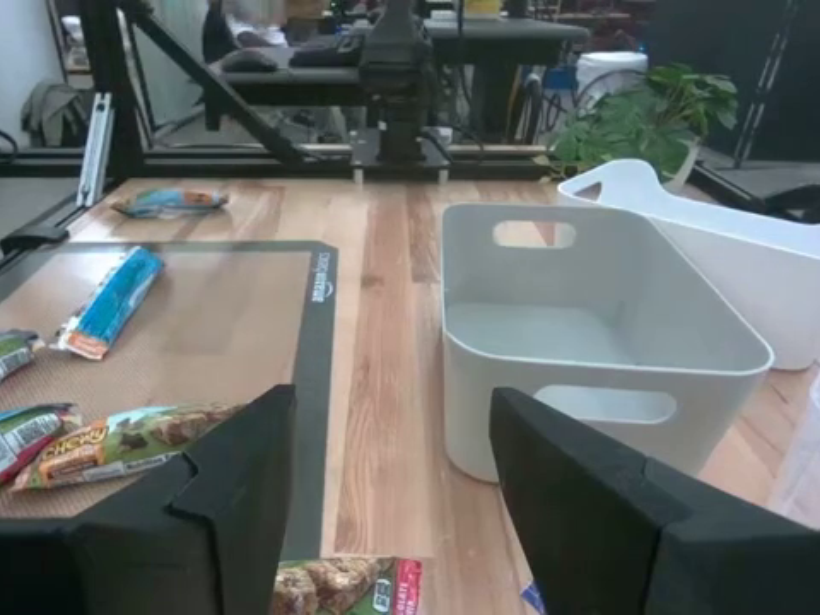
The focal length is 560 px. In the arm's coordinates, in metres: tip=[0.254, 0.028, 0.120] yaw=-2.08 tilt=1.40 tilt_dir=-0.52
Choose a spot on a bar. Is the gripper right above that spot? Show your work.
Bar: at (342, 586)
Spot straight below the gripper: below the image
Error right in the image ≈ -0.008 m
Error up in the image ≈ 0.041 m
Image right, in the arm's axes = (cos(yaw), sin(yaw)) = (cos(-2.08), sin(-2.08)) = (-0.487, -0.873)
Image up, in the arm's axes = (-sin(yaw), cos(yaw)) = (0.873, -0.487)
Move = error right · image right + error up · image up = -0.008 · (-0.487, -0.873) + 0.041 · (0.873, -0.487) = (0.040, -0.013) m
Goal = tip + move = (0.254, 0.028) + (0.040, -0.013) = (0.294, 0.015) m
Distance to move = √(0.040² + (-0.013)²) = 0.042 m
Lined up (within 0.02 m)? 0.042 ≥ 0.02, so no
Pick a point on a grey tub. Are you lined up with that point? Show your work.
Grey tub: at (598, 342)
Spot straight below the gripper: below the image
Error right in the image ≈ 0.172 m
Error up in the image ≈ 0.238 m
Image right, in the arm's axes = (cos(yaw), sin(yaw)) = (cos(-2.08), sin(-2.08)) = (-0.487, -0.873)
Image up, in the arm's axes = (-sin(yaw), cos(yaw)) = (0.873, -0.487)
Move = error right · image right + error up · image up = 0.172 · (-0.487, -0.873) + 0.238 · (0.873, -0.487) = (0.124, -0.266) m
Goal = tip + move = (0.254, 0.028) + (0.124, -0.266) = (0.378, -0.238) m
Distance to move = √(0.124² + (-0.266)²) = 0.293 m
Lined up (within 0.02 m)? 0.293 ≥ 0.02, so no
